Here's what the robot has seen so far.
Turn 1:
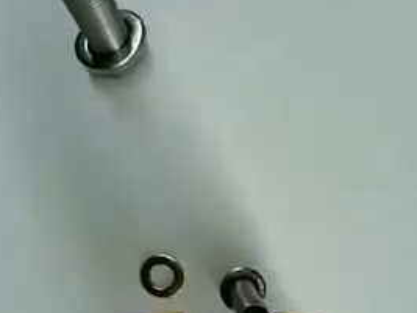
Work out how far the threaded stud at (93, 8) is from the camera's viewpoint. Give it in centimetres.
11.8 centimeters
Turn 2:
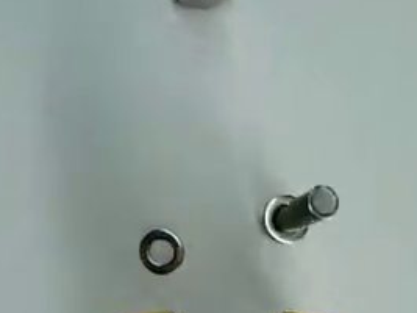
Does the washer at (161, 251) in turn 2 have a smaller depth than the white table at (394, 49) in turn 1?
yes
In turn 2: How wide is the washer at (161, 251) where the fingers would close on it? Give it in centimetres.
1.9 centimeters
